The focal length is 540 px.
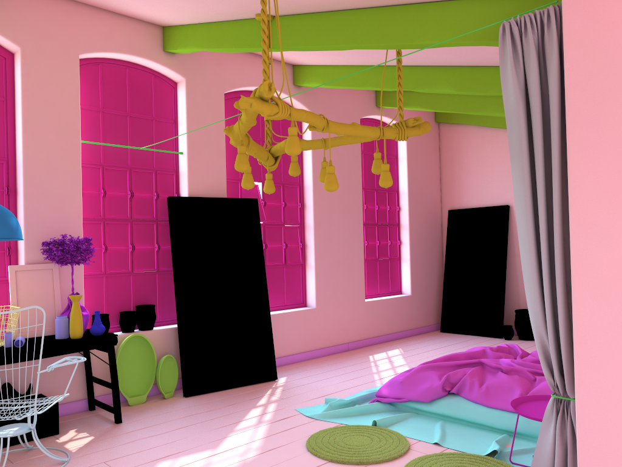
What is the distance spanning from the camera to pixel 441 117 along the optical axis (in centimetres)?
991

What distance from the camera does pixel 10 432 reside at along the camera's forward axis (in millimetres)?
3908

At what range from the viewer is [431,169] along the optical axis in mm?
9886

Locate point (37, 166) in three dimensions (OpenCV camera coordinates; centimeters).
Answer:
(-262, -70, 516)

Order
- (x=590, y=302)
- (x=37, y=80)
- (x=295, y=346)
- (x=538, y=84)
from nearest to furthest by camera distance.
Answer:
(x=590, y=302) < (x=538, y=84) < (x=37, y=80) < (x=295, y=346)

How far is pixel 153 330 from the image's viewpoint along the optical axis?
595cm

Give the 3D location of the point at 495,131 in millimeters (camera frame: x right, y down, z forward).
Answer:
(3193, -1864, 9300)

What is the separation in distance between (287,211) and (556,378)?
17.3 ft

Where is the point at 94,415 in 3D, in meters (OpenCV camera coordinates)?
(-2.10, 1.70, 5.22)

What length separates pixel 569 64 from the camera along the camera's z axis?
104 inches

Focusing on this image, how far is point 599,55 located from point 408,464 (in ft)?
9.27

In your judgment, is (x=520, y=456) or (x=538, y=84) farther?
(x=520, y=456)

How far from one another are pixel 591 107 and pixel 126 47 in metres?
4.87

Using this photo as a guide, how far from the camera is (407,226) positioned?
9.38 m

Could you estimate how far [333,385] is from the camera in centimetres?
612

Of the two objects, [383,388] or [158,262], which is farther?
[158,262]

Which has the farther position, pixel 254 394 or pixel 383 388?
pixel 254 394

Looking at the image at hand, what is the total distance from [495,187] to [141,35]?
623cm

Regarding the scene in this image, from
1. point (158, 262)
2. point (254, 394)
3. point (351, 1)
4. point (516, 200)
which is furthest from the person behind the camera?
point (158, 262)

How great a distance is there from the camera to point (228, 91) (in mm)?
6775

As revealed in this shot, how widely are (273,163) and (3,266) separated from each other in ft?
9.08

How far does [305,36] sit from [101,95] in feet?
8.60

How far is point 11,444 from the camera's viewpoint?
4.44m
